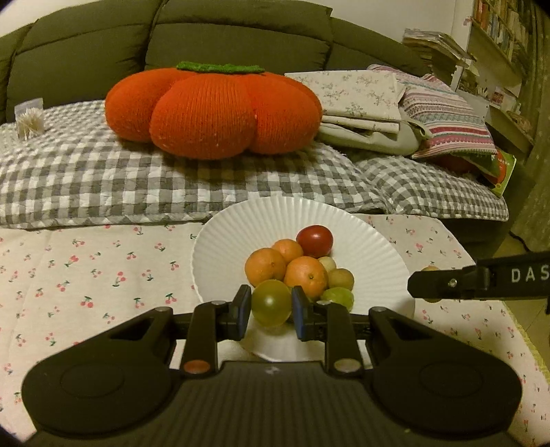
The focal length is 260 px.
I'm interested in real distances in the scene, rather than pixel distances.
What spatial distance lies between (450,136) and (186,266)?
0.611 meters

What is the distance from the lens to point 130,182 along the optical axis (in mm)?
274

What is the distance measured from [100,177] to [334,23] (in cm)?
92.1

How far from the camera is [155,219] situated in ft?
0.904

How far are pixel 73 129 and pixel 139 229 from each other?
0.939ft

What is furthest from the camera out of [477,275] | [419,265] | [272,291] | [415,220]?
[415,220]

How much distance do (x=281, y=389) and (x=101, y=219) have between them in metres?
0.293

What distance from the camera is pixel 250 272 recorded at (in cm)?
21.7

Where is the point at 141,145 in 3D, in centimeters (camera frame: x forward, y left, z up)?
(30.8, 18.0, 11.8)

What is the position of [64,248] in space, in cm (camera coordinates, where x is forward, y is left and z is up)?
(22.6, 24.1, -2.1)

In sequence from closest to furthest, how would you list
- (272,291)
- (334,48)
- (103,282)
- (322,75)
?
(272,291) < (103,282) < (322,75) < (334,48)

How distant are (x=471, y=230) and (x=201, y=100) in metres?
0.668

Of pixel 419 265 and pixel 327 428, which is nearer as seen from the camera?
pixel 327 428

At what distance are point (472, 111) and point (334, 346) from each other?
31.39 inches

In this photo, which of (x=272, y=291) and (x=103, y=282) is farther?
(x=103, y=282)

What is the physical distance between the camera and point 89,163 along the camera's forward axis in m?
0.263

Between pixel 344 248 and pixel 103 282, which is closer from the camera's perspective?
pixel 103 282

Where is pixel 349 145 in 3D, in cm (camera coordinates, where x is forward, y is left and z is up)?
(52.1, -16.9, 18.6)

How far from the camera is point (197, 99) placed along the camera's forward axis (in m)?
0.258

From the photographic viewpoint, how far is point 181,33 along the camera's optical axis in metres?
0.578

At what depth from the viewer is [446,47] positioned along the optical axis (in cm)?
68.2

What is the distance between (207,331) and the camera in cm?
8.1

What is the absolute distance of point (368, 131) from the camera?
0.495 meters
